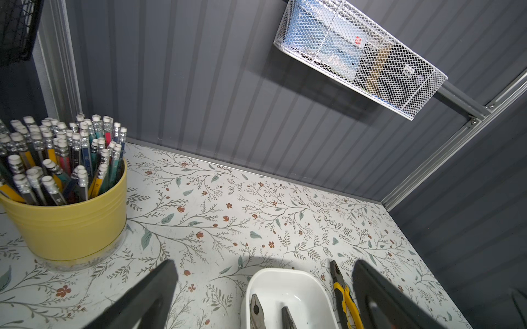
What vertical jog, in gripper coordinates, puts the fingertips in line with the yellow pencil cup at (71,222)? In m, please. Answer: Go 0.065 meters down.
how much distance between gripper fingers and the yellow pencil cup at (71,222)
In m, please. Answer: Close to 0.252 meters.
